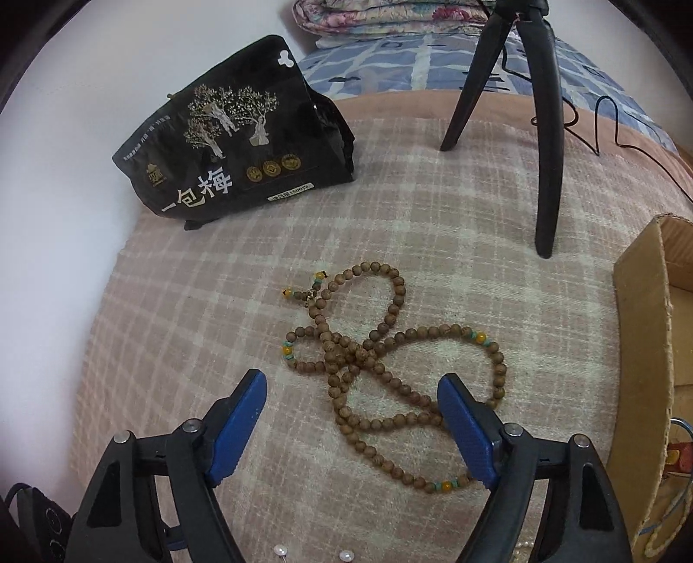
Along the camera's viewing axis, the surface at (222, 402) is 8.5 cm out.
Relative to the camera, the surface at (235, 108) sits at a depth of 15.1 cm.
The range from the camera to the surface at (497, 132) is 19.7 cm.
